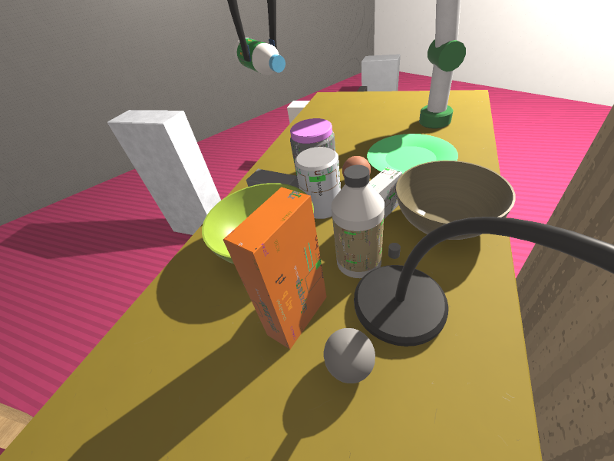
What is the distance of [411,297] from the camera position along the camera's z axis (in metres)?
0.381

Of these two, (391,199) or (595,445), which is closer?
(391,199)

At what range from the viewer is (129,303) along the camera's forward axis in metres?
1.620

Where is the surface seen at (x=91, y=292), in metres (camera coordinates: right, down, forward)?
(-1.254, 0.360, 1.717)

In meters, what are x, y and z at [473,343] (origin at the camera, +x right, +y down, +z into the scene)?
(0.195, 0.132, 0.347)

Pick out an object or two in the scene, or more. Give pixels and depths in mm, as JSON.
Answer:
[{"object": "plate", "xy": [409, 151], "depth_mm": 664}, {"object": "cap", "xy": [394, 250], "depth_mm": 441}, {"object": "bowl", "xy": [452, 194], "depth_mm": 520}, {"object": "ball", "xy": [349, 355], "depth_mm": 302}]

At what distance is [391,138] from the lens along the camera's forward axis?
699 millimetres

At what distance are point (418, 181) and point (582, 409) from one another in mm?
736

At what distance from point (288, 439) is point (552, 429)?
95.9 centimetres

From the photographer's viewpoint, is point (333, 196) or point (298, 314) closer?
point (298, 314)

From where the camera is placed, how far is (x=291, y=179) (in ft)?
1.940

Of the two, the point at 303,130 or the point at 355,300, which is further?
the point at 303,130

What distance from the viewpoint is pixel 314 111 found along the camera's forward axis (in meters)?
0.920

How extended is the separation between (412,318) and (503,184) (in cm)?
26.5

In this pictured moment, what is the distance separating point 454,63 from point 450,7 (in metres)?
0.104

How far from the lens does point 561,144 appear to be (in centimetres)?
215.5

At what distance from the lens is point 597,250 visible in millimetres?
144

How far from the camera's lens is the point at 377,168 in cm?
61.3
